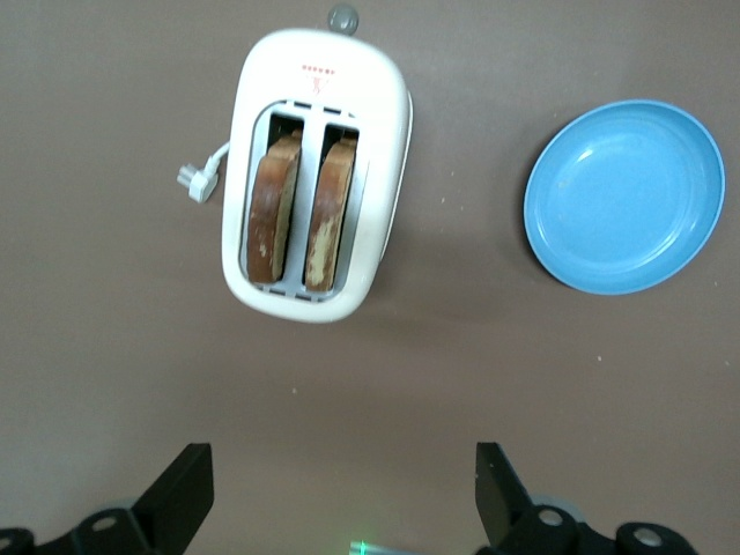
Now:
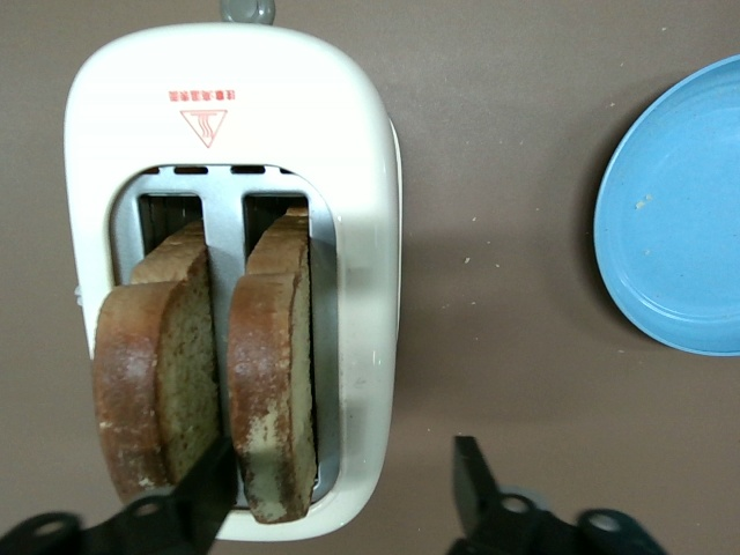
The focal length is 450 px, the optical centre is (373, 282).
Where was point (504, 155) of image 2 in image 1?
[480, 135]
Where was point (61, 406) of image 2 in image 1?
[145, 252]
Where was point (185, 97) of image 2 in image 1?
[309, 69]
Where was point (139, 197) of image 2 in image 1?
[271, 114]
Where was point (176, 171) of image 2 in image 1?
[294, 104]
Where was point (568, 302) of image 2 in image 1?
[503, 242]
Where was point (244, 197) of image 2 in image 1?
[326, 125]
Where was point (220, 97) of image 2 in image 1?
[327, 72]
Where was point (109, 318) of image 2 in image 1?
[263, 166]
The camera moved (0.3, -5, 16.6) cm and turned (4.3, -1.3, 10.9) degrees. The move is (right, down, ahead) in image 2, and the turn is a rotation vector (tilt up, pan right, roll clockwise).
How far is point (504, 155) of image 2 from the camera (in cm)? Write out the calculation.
In image 1: (480, 135)
Lens distortion: small
With the camera's turn undone = (480, 135) rotated by (-4.3, 1.3, -10.9) degrees = (462, 153)
Shift in x = 462 − 504 = -42 px
Pixels from centre = 462 − 373 = 89 px
Depth = (focal length × move right − pixels from centre × move ahead) / shift = (450 × 0.3 − 89 × 16.6) / (-42) = (135 − 1477.4) / (-42) = -1342.4 / (-42) = 32.0 cm
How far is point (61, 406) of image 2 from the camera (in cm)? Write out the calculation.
In image 1: (145, 252)
Lens distortion: small
With the camera's turn undone = (145, 252) rotated by (-4.3, 1.3, -10.9) degrees = (159, 328)
Shift in x = 159 − 61 = 98 px
Pixels from centre = 159 − 373 = -214 px
Depth = (focal length × move right − pixels from centre × move ahead) / shift = (450 × 0.3 − (-214) × 16.6) / 98 = (135 − (-3552.4)) / 98 = 3687.4 / 98 = 37.6 cm
